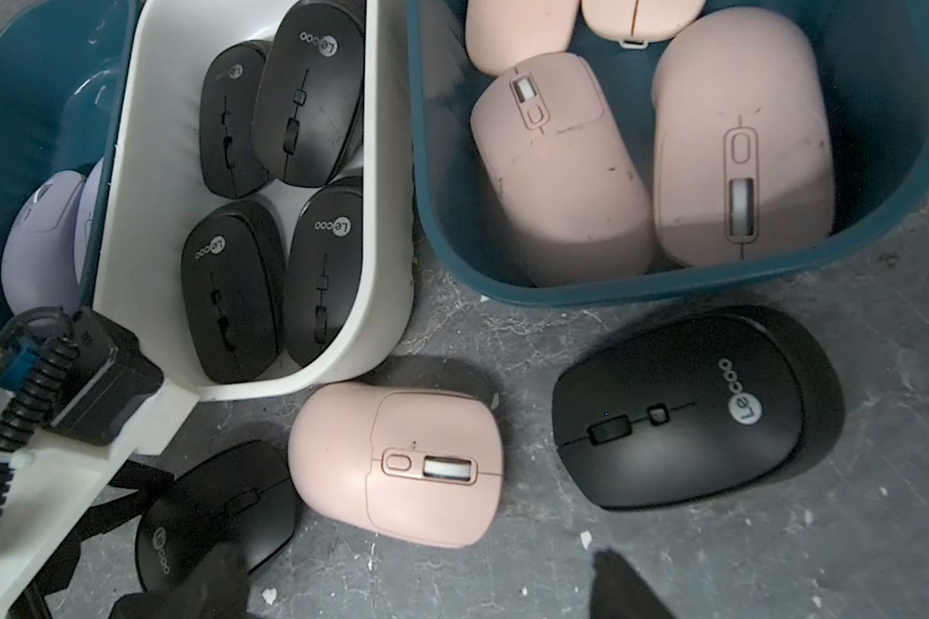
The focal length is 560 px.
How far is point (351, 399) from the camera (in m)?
0.25
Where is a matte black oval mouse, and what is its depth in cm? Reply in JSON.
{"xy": [233, 262], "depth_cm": 29.5}
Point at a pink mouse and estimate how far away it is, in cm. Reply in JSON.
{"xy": [398, 469], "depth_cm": 22.6}
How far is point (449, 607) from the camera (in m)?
0.24
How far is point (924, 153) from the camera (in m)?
0.15
